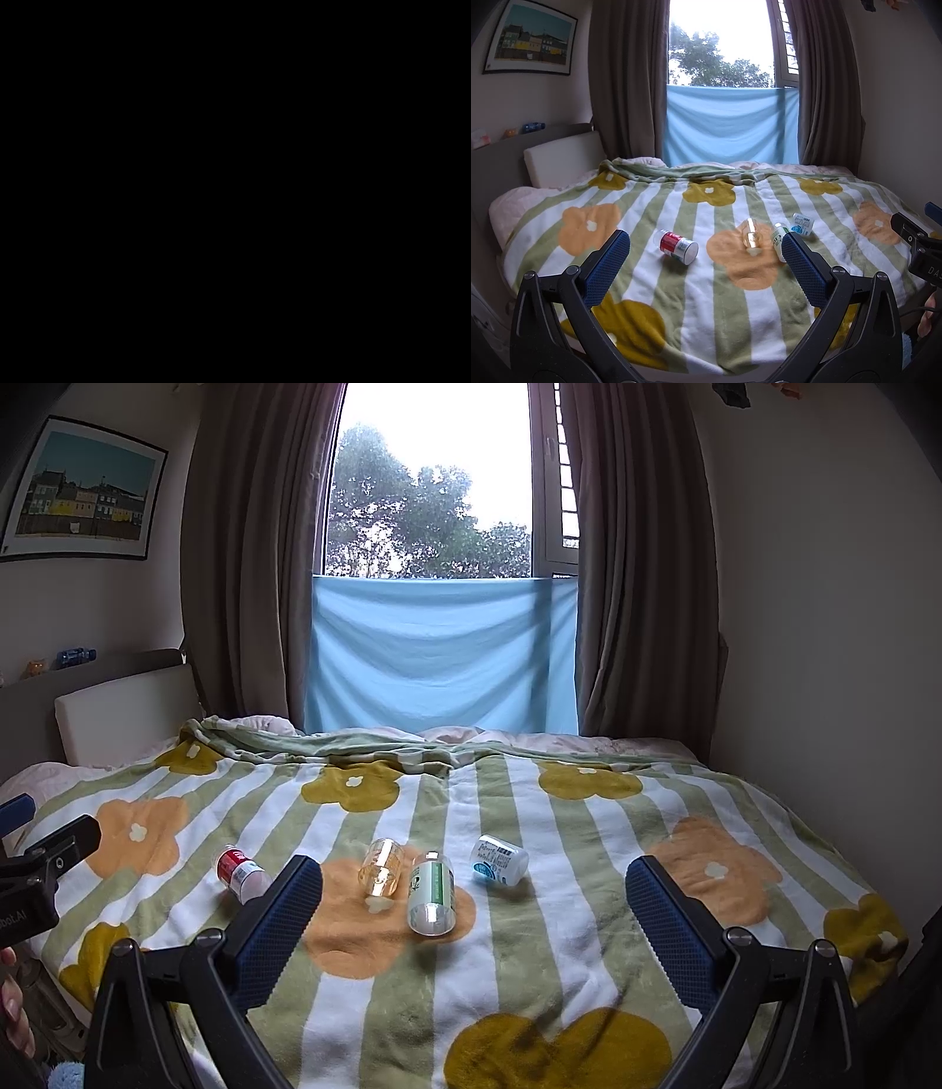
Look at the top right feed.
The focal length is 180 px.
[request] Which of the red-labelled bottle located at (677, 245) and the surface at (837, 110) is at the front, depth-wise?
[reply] the red-labelled bottle located at (677, 245)
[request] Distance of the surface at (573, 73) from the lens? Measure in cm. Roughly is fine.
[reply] approximately 91 centimeters
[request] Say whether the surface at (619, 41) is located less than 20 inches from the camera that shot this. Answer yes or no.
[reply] no
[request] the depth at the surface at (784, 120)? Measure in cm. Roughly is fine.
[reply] approximately 130 centimeters
